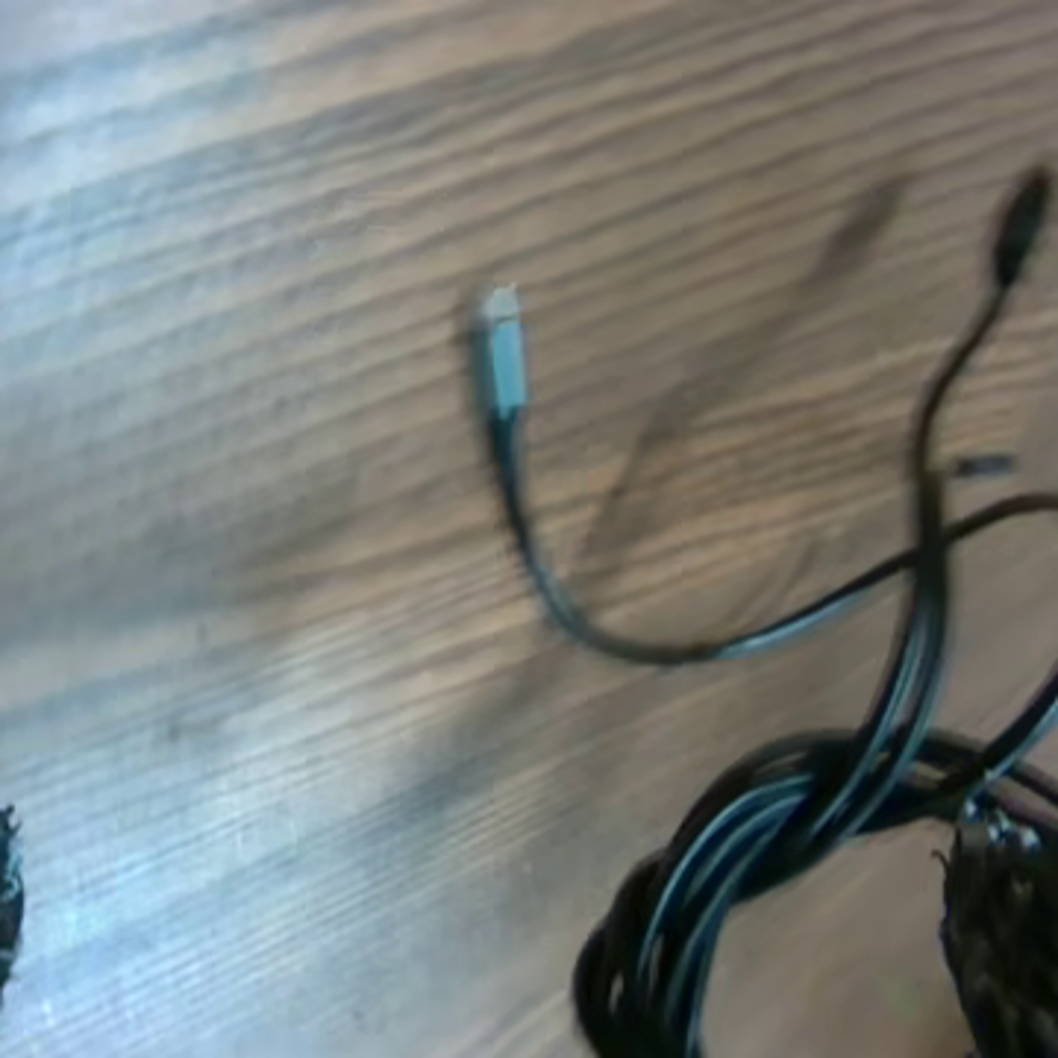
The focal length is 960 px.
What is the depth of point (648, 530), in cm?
27.2
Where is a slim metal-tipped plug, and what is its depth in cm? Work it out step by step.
Location: (498, 312)
Edges: (492, 290), (506, 415)
Size in pixels = sqrt((506 - 492)^2 + (415 - 290)^2) = 126 px
Real size ≈ 3.0 cm
Depth = focal length * real size / size in pixels = 960 * 3.0 / 126 = 22.9 cm
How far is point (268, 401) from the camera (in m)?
0.206
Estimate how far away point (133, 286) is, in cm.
18.6
